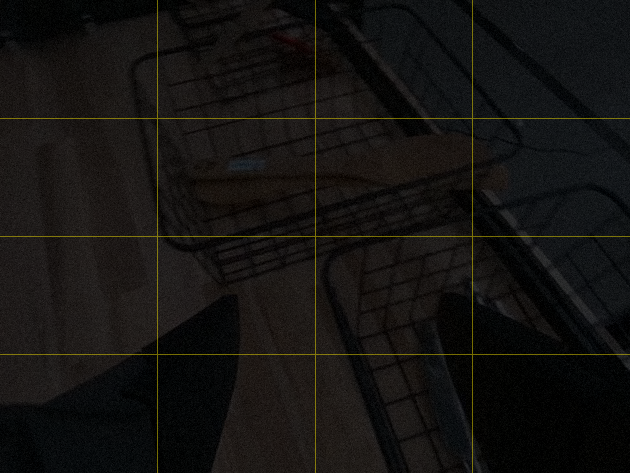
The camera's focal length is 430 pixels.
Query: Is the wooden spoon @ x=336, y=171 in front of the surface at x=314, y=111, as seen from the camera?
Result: yes
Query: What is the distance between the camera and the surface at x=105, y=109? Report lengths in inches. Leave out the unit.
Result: 20.4
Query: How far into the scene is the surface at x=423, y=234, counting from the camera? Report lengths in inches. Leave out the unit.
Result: 16.9
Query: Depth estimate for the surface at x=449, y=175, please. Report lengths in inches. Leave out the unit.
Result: 13.0
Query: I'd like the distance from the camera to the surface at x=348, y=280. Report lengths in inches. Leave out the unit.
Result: 15.8
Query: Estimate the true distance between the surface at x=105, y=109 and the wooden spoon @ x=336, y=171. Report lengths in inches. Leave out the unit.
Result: 12.7
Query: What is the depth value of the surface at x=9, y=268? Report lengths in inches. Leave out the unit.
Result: 15.7
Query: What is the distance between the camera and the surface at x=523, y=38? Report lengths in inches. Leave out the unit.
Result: 83.3
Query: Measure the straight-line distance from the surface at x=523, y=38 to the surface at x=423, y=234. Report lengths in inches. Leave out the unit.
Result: 85.1
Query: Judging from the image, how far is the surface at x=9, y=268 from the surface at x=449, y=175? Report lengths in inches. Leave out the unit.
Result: 16.3
